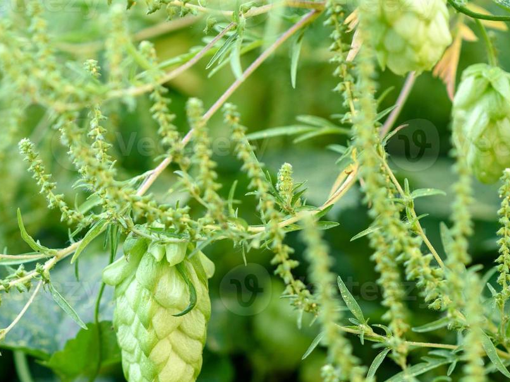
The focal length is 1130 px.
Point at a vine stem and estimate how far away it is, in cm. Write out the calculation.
Location: (229, 93)
Edges: (136, 192), (313, 9)
Apparent size = √((313 - 136)² + (192 - 9)²) = 255 px
True size ≈ 5.6 cm
Distance = focal length × true size / apparent size = 1130 × 5.6 / 255 = 24.8 cm
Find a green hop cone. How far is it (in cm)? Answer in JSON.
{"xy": [160, 322], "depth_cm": 24.5}
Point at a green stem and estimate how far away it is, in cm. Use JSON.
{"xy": [96, 348], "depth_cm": 29.2}
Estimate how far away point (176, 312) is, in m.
0.246
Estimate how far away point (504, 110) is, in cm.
25.7
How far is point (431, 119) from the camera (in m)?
0.417
